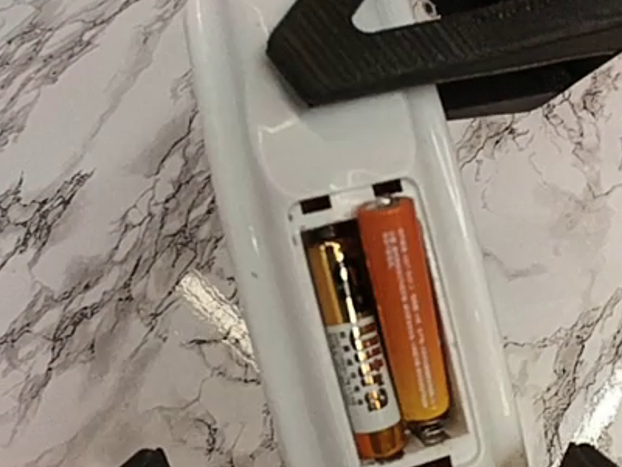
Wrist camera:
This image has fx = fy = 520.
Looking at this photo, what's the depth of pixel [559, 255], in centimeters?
About 27.2 cm from the camera.
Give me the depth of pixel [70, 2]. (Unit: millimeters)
That's 400 mm.
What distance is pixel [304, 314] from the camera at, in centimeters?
I'd estimate 9.3 cm.
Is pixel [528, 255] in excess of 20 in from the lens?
no
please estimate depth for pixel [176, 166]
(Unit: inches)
Close to 12.4 in.
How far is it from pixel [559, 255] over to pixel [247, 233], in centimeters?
That's roughly 23.3 cm.
